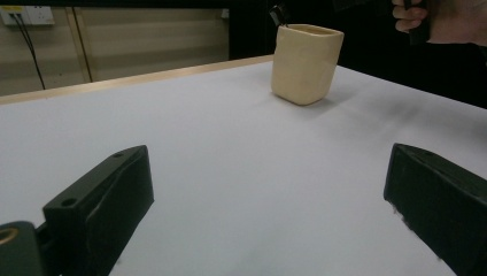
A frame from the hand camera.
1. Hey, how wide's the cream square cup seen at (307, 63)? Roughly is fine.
4in
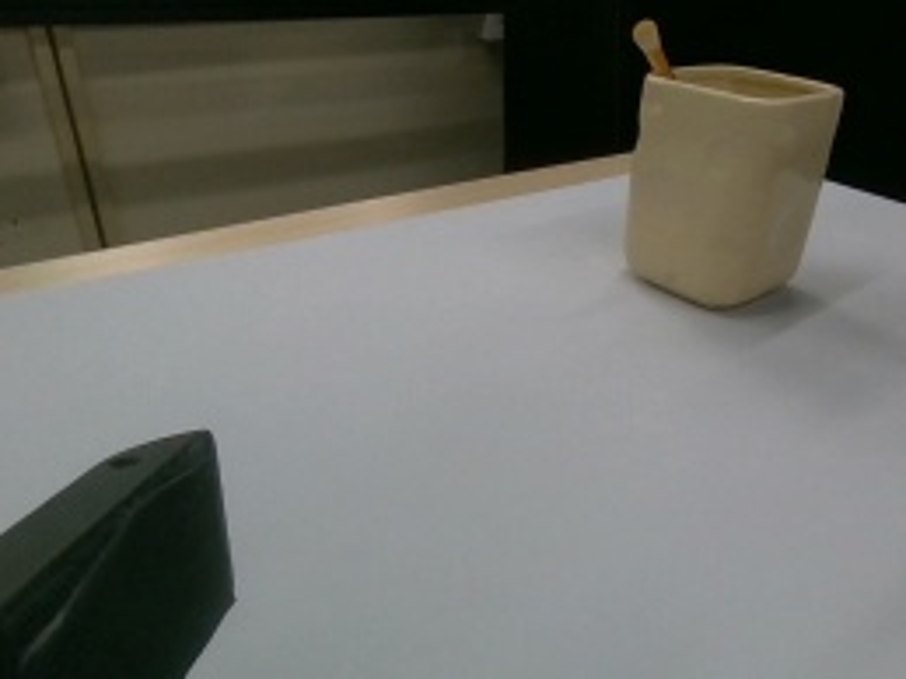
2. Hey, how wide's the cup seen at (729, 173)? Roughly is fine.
4in
